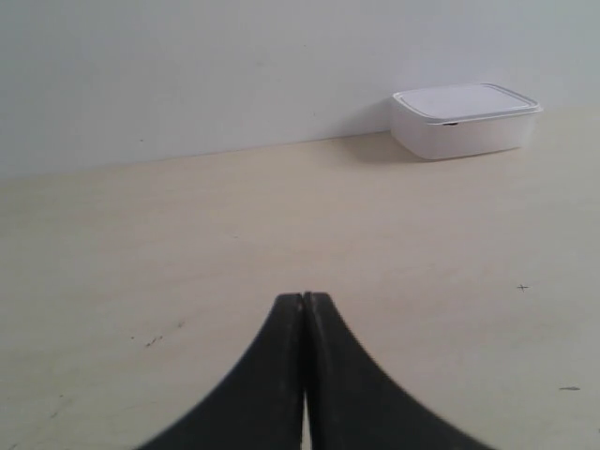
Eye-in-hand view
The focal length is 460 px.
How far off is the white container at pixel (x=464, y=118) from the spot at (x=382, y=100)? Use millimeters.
149 millimetres

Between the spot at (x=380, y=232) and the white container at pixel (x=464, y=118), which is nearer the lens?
the spot at (x=380, y=232)

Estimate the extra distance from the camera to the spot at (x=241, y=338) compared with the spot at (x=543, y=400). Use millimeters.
55 millimetres

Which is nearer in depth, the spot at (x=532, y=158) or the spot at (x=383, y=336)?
the spot at (x=383, y=336)

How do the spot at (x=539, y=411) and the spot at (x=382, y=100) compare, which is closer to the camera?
the spot at (x=539, y=411)

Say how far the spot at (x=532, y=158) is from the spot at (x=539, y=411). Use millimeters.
419 millimetres

